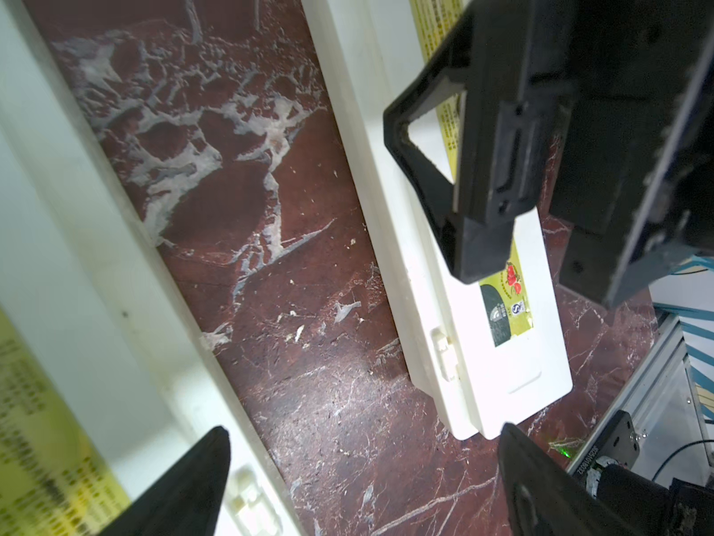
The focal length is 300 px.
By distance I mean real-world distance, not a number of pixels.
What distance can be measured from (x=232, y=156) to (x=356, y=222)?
3.90 inches

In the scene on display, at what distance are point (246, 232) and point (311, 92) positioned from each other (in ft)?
0.365

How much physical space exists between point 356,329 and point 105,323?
165mm

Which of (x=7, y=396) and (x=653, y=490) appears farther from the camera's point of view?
(x=653, y=490)

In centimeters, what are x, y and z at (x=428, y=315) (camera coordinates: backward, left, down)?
(-18.7, -4.5, 2.8)

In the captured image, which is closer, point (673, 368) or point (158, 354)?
point (158, 354)

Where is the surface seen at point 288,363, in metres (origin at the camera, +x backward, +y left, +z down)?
(-0.218, 0.049, 0.065)

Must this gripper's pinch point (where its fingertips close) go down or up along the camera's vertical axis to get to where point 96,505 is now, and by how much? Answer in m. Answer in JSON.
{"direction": "down", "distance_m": 0.023}

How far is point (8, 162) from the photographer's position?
3.62 inches

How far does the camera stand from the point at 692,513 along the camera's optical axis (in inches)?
11.00

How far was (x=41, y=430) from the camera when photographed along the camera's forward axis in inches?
3.75

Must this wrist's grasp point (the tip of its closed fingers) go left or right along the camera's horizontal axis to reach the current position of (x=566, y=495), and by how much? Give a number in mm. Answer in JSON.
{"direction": "right", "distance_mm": 44}

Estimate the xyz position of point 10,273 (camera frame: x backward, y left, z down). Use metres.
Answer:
(-0.092, 0.105, 0.001)

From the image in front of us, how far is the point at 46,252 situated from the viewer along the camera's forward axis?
96 mm

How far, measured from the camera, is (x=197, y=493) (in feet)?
0.255

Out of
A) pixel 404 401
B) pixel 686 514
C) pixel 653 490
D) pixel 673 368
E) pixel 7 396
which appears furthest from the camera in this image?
pixel 673 368

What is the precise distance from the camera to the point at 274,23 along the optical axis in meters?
0.215

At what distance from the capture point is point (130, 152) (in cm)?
17.9

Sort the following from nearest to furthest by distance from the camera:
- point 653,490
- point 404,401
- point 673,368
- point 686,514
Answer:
point 404,401
point 686,514
point 653,490
point 673,368

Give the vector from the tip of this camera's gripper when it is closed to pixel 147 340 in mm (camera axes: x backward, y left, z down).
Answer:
(-20, 82, -25)

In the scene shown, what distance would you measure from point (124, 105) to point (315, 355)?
190mm

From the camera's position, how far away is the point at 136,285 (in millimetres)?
115

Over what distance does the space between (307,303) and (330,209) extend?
69mm

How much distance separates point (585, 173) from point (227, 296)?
0.195 metres

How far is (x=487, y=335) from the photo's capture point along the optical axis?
7.11 inches

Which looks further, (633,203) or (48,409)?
(48,409)

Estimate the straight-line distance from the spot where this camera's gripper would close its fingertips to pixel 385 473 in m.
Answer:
0.193
